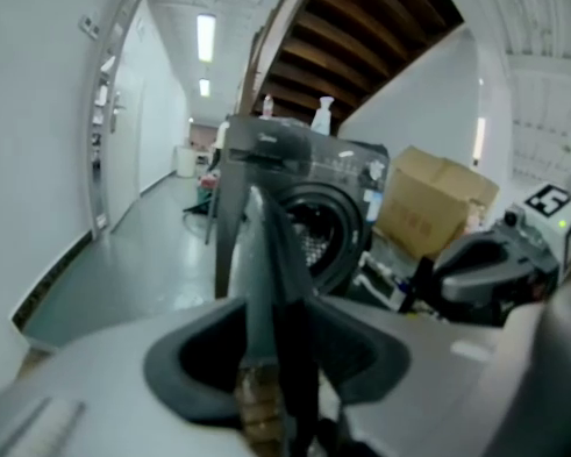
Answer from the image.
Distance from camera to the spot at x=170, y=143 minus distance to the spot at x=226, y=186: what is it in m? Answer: ~2.40 metres
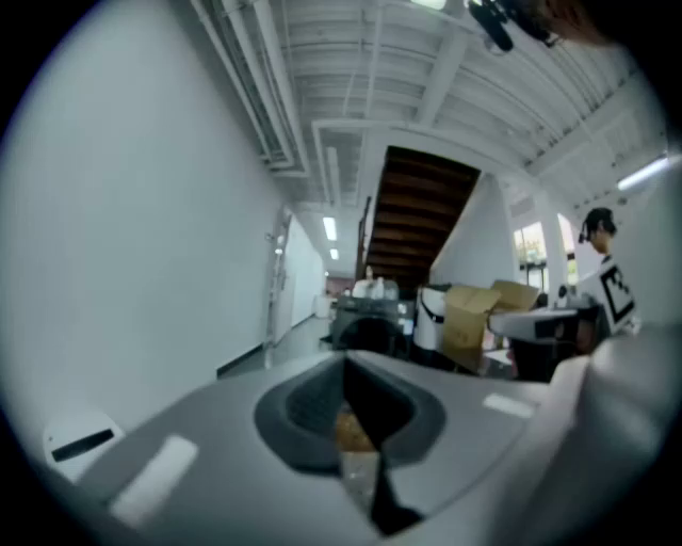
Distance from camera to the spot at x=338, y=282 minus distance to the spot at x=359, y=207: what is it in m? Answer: ~2.72 metres
